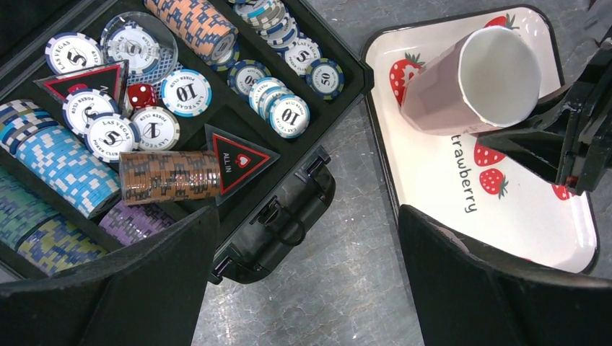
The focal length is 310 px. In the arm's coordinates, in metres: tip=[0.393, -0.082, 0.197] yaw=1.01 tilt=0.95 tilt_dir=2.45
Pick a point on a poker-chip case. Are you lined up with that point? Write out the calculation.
Poker-chip case: at (268, 214)
Going straight down, the gripper lands at: (277, 201)
Offset right in the image ≈ -0.010 m
Offset up in the image ≈ -0.010 m
Image right, in the arm's axes = (cos(yaw), sin(yaw)) = (cos(1.01), sin(1.01)) = (0.532, 0.847)
Image up, in the arm's axes = (-sin(yaw), cos(yaw)) = (-0.847, 0.532)
Move = offset right · image right + offset up · image up = -0.010 · (0.532, 0.847) + (-0.010) · (-0.847, 0.532) = (0.003, -0.014) m
Goal = tip + move = (0.393, -0.082) + (0.003, -0.014) = (0.396, -0.096) m
Distance to move = √(0.003² + (-0.014)²) = 0.014 m
Lined up (within 0.02 m)? 0.014 < 0.02, so yes
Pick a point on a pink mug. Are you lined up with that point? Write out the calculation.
Pink mug: at (451, 94)
Going straight down, the gripper lands at: (277, 201)
Offset right in the image ≈ 0.135 m
Offset up in the image ≈ 0.090 m
Image right, in the arm's axes = (cos(yaw), sin(yaw)) = (cos(1.01), sin(1.01)) = (0.532, 0.847)
Image up, in the arm's axes = (-sin(yaw), cos(yaw)) = (-0.847, 0.532)
Move = offset right · image right + offset up · image up = 0.135 · (0.532, 0.847) + 0.090 · (-0.847, 0.532) = (-0.004, 0.162) m
Goal = tip + move = (0.393, -0.082) + (-0.004, 0.162) = (0.389, 0.080) m
Distance to move = √((-0.004)² + 0.162²) = 0.162 m
Lined up (within 0.02 m)? 0.162 ≥ 0.02, so no
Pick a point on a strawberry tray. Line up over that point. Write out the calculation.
Strawberry tray: at (519, 213)
Going straight down, the gripper lands at: (277, 201)
Offset right in the image ≈ 0.307 m
Offset up in the image ≈ -0.019 m
Image right, in the arm's axes = (cos(yaw), sin(yaw)) = (cos(1.01), sin(1.01)) = (0.532, 0.847)
Image up, in the arm's axes = (-sin(yaw), cos(yaw)) = (-0.847, 0.532)
Move = offset right · image right + offset up · image up = 0.307 · (0.532, 0.847) + (-0.019) · (-0.847, 0.532) = (0.179, 0.250) m
Goal = tip + move = (0.393, -0.082) + (0.179, 0.250) = (0.572, 0.168) m
Distance to move = √(0.179² + 0.250²) = 0.307 m
Lined up before the move (within 0.02 m)? 0.307 ≥ 0.02, so no
